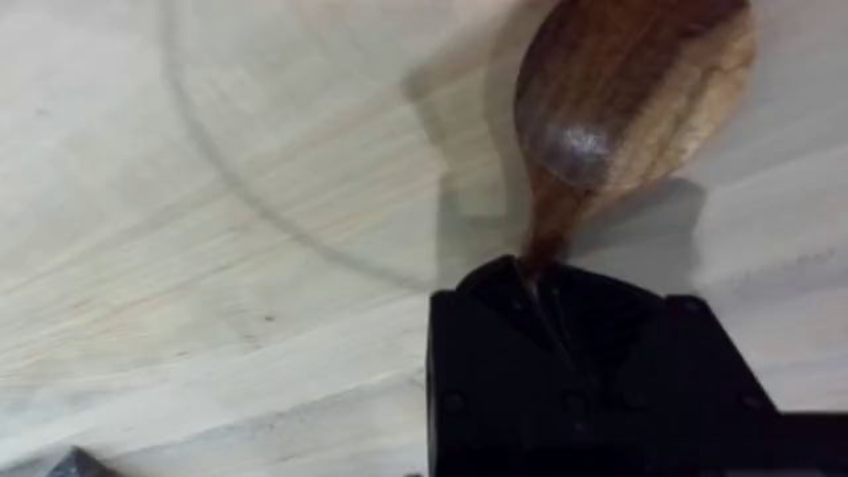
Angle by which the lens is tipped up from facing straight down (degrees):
30 deg
